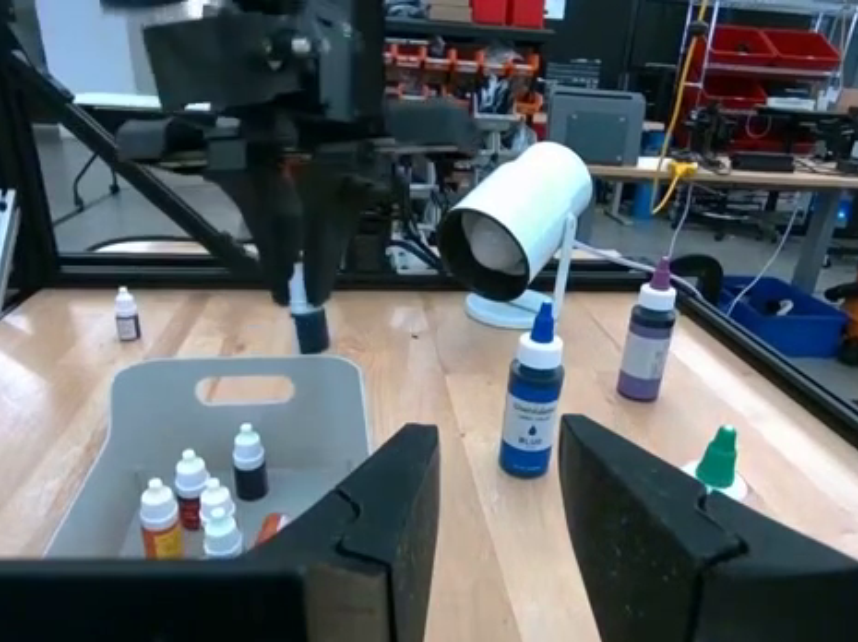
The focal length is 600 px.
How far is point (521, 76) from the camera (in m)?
1.95
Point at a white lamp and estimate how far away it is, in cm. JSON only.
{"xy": [506, 227], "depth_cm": 50.9}
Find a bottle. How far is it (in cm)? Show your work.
Position in the image: (536, 369)
Opposite edges: (507, 386), (560, 393)
Span in the image = sqrt((560 - 507)^2 + (393 - 386)^2) = 53 px
Actual span: about 3.2 cm
Depth = focal length * actual span / span in the image = 600 * 3.2 / 53 = 36.2 cm
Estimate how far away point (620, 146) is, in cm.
203.7
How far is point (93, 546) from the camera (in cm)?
27.9
